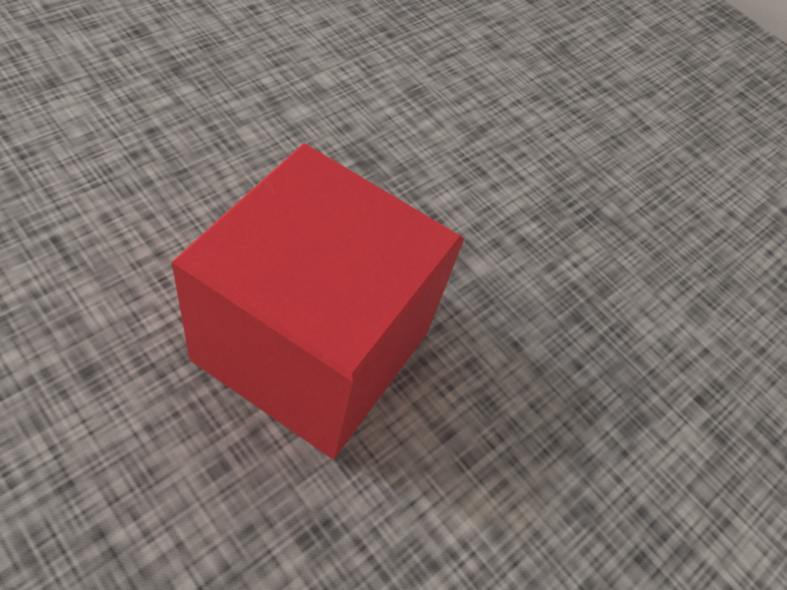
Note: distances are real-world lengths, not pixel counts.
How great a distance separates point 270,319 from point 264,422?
5.8cm

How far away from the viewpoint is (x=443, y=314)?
257 millimetres

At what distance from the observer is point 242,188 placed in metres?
0.275

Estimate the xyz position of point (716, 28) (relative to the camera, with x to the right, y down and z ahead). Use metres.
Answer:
(0.181, -0.150, 0.391)

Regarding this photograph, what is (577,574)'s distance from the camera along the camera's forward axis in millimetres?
213

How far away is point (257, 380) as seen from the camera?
209 mm

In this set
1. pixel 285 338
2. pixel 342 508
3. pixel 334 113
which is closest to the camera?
pixel 285 338

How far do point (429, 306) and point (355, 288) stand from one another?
0.037 m

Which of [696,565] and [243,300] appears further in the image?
[696,565]

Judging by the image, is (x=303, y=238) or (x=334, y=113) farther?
(x=334, y=113)

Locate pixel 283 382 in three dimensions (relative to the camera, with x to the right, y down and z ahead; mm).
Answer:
(-31, 25, 198)

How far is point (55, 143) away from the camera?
0.272m

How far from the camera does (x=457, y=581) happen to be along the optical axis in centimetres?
20.6

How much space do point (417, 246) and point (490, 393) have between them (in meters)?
0.071

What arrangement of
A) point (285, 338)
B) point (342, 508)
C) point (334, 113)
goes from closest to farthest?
point (285, 338) < point (342, 508) < point (334, 113)

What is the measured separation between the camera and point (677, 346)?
26.6 cm

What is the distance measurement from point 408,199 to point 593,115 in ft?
0.365

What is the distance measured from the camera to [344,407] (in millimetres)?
186

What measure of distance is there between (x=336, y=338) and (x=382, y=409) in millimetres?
62

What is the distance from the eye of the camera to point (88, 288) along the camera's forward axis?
240mm

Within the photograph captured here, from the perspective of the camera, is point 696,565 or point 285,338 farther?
point 696,565

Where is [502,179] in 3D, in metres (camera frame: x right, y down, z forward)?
(0.047, -0.050, 0.300)

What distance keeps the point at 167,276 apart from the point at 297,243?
0.255 feet
